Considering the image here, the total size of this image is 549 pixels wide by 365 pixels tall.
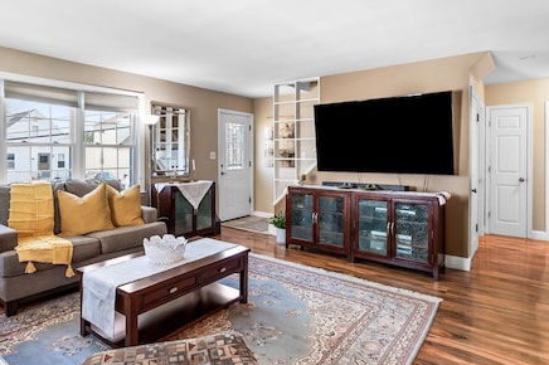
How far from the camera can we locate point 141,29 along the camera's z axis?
3128 mm

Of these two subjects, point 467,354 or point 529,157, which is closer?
point 467,354

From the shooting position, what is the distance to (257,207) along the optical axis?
7178 mm

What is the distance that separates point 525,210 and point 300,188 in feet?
11.3

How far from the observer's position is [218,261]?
105 inches

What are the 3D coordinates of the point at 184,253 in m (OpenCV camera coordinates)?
(-0.70, 0.54, 2.73)

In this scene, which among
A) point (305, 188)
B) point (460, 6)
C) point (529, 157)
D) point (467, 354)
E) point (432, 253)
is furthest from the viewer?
point (529, 157)

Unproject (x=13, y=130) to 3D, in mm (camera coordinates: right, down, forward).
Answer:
(-2761, -551, 3587)

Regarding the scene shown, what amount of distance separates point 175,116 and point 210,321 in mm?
3620

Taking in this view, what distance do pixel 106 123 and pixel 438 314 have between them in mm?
4148

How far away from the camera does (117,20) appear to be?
115 inches

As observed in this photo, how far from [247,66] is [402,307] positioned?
3.15m

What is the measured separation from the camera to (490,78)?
5.44 m

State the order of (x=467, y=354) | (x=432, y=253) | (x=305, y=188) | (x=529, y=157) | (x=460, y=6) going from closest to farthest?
(x=467, y=354)
(x=460, y=6)
(x=432, y=253)
(x=305, y=188)
(x=529, y=157)

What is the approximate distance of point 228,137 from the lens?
6.54m

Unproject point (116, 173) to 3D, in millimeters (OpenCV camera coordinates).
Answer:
(-2115, -124, 4674)

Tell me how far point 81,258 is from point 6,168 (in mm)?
1462

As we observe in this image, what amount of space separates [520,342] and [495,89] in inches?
173

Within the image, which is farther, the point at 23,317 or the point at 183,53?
the point at 183,53

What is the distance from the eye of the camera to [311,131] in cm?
569

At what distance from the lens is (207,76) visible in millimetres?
5028

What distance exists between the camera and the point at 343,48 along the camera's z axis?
3.87 metres
